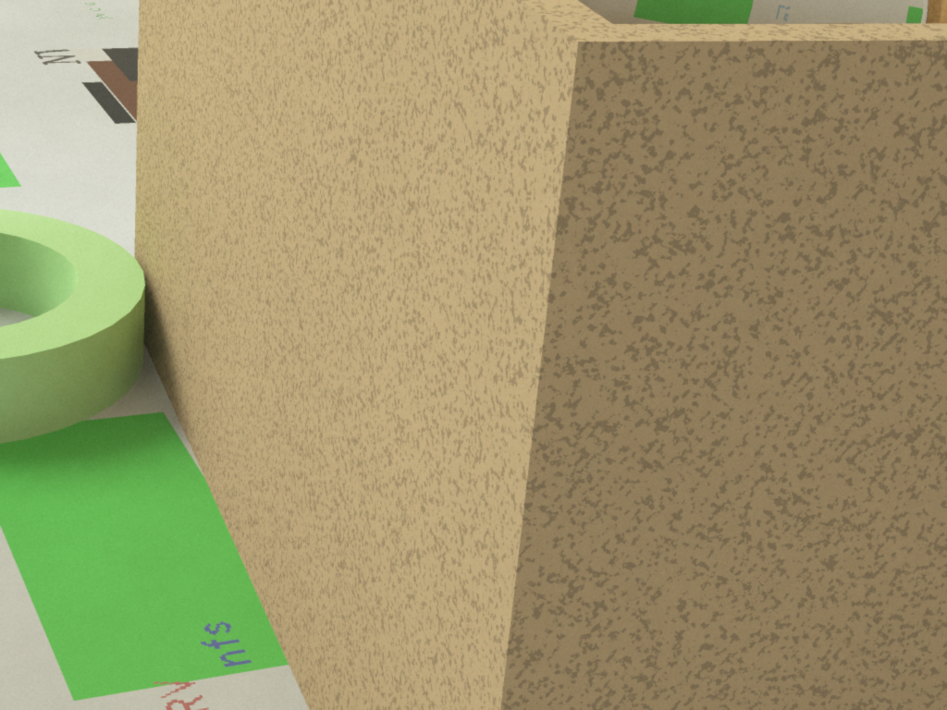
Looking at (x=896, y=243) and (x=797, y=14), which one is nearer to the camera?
(x=896, y=243)

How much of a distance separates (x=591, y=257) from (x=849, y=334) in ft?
0.148

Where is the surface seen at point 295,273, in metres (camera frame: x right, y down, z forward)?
(-0.036, -0.017, 0.382)

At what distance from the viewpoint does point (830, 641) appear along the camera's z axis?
30.0 cm

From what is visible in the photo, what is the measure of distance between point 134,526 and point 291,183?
115mm

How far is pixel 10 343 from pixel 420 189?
213 mm

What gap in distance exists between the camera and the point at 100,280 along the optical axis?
528 mm

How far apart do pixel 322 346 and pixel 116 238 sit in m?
0.274

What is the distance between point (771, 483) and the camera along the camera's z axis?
0.283 meters

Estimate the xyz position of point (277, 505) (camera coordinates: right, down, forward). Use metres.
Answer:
(-0.042, 0.032, 0.408)

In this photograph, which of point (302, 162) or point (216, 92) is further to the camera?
point (216, 92)

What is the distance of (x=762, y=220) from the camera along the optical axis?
0.861 ft

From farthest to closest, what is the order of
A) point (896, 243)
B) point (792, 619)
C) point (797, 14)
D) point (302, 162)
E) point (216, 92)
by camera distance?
point (216, 92)
point (797, 14)
point (302, 162)
point (792, 619)
point (896, 243)

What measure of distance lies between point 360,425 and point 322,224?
0.042 metres

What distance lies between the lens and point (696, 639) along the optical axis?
29.1cm

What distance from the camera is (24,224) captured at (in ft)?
1.843

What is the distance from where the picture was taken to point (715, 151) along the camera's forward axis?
255 millimetres

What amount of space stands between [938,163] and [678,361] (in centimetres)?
4.7

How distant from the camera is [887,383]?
0.926ft

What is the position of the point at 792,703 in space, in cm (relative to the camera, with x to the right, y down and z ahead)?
(5.1, 5.6, 30.3)

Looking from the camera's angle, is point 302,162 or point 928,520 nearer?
point 928,520

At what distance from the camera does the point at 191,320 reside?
483 mm

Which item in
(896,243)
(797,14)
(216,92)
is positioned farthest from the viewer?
(216,92)
